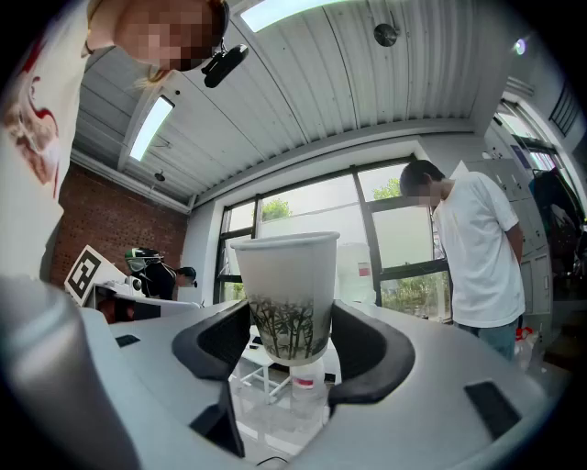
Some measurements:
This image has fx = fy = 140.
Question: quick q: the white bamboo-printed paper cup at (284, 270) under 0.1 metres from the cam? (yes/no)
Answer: yes

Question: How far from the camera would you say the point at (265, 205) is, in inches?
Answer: about 97.3 inches

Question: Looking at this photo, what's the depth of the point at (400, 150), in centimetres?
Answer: about 142.5 centimetres

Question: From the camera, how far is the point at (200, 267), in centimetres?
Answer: about 237.2 centimetres

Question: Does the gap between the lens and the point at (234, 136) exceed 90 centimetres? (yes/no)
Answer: yes

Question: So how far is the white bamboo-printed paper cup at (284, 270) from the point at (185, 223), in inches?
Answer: about 160.4 inches

